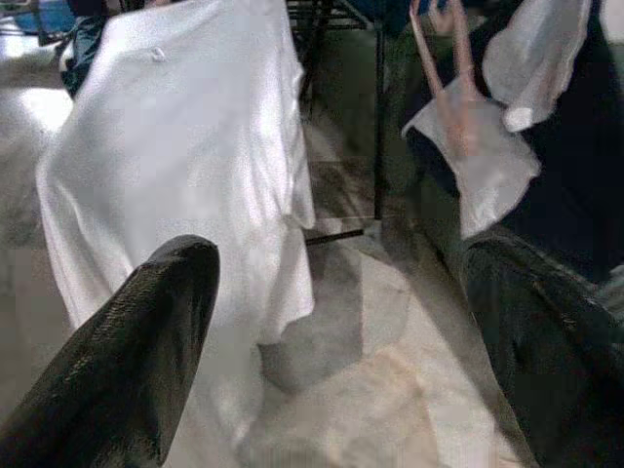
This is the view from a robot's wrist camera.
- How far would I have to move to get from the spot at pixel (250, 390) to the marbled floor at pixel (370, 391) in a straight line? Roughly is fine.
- 27 cm
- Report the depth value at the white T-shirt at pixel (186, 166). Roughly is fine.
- 34 cm
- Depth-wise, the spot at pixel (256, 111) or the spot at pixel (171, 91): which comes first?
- the spot at pixel (171, 91)
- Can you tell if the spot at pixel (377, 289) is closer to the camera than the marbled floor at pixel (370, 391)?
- no
